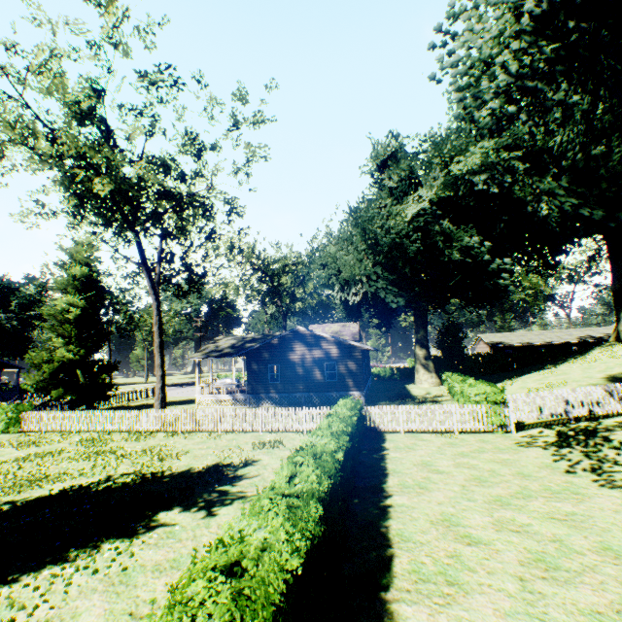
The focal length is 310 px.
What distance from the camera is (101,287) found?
29.4 m

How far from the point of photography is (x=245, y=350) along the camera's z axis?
90.0 feet

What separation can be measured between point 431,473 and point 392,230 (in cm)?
1745

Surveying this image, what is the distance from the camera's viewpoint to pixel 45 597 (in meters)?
5.62

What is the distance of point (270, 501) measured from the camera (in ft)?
17.6

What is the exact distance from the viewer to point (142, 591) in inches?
222

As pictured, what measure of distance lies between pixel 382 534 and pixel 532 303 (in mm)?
78688

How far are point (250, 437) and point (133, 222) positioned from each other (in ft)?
50.6

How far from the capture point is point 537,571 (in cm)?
563

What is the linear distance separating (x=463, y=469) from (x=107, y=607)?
10.1 metres

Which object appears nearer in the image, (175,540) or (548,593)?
(548,593)

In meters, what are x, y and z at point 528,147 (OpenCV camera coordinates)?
(17.83, -13.44, 25.53)

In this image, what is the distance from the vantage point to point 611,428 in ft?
43.0

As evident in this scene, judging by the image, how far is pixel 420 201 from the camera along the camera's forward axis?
966 inches

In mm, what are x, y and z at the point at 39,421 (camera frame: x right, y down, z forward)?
(-17851, 7249, 20438)

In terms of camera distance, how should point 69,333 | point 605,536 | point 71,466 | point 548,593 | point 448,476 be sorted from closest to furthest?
point 548,593
point 605,536
point 448,476
point 71,466
point 69,333

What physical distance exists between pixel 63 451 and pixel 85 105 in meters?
17.2

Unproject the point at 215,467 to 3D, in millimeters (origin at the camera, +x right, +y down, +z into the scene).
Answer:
(-3600, 5902, 11695)

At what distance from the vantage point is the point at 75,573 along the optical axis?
622cm

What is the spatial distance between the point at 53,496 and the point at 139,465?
3.05 metres

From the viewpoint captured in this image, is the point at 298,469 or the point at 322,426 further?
the point at 322,426

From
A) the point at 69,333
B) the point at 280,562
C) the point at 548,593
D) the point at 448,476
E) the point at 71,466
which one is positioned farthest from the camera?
the point at 69,333

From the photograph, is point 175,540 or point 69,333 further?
point 69,333
